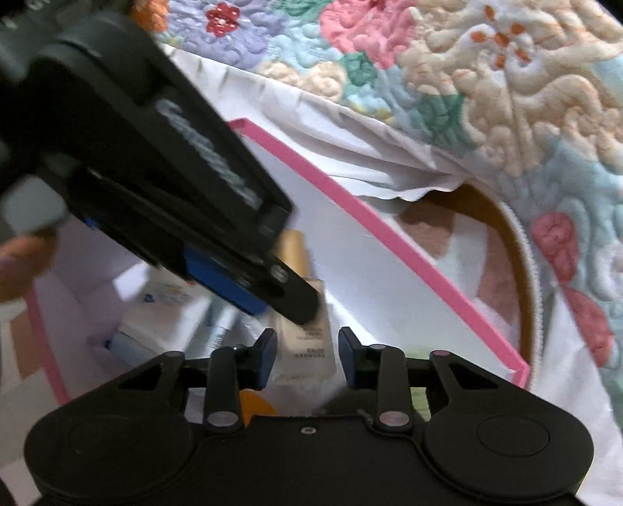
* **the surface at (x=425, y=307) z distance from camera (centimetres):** 17.4
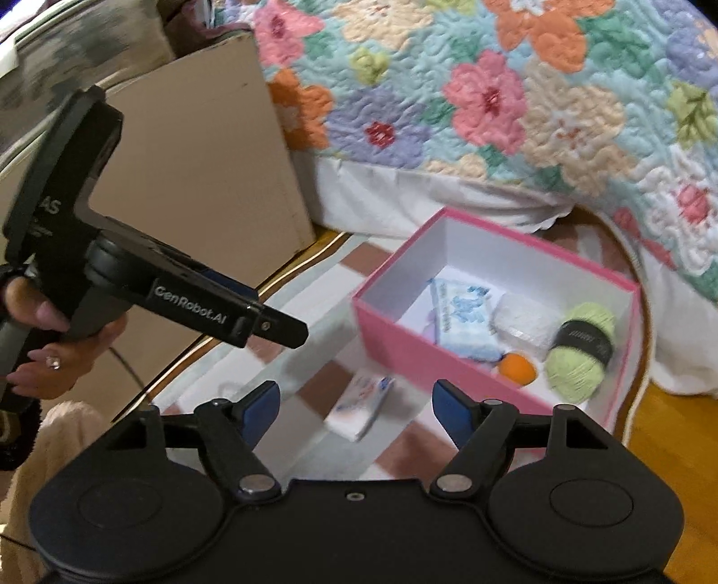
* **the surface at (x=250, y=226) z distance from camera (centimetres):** 48.4
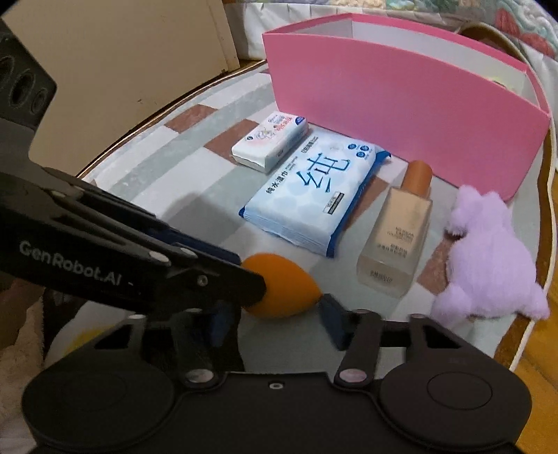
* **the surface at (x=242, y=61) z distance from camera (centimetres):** 48.1
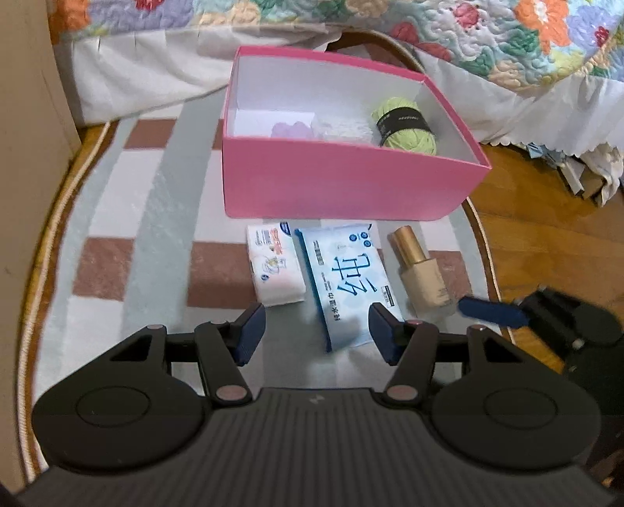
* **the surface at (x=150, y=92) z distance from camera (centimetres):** 33.6
